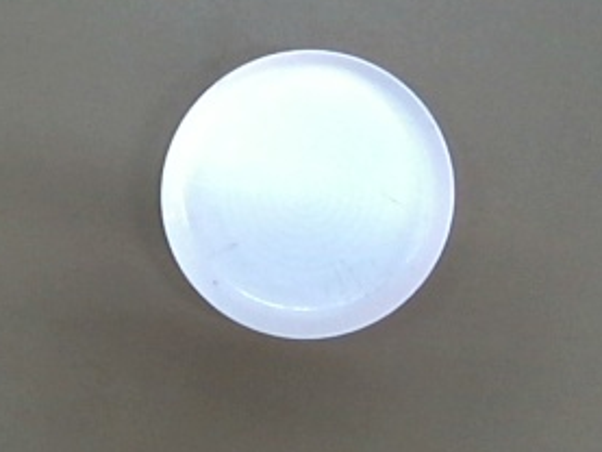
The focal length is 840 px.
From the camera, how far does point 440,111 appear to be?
1.794 feet

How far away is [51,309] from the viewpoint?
55.6 cm

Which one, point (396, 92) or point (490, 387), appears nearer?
point (396, 92)

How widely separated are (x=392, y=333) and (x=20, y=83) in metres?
0.29

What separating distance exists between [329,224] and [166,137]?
12.0 centimetres

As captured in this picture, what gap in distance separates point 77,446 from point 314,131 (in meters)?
0.27

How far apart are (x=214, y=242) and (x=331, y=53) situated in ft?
0.47

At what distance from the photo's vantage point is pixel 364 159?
545 millimetres

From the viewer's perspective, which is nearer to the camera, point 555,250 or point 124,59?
point 124,59

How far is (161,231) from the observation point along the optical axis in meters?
0.55

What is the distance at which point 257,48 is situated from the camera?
1.742 feet

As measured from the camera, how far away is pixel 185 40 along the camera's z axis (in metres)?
0.53

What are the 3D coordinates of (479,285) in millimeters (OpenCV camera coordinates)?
(118, 39, 572)

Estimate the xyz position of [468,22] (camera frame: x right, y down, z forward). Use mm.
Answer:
(105, -129, 536)

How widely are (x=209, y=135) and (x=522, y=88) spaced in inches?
7.97

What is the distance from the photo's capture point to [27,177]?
0.54m

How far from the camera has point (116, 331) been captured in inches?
22.15

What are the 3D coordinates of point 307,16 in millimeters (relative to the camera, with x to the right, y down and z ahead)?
(4, -133, 529)

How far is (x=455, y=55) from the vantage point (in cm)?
54.0

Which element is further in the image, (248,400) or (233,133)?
(248,400)

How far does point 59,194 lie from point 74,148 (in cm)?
3.2
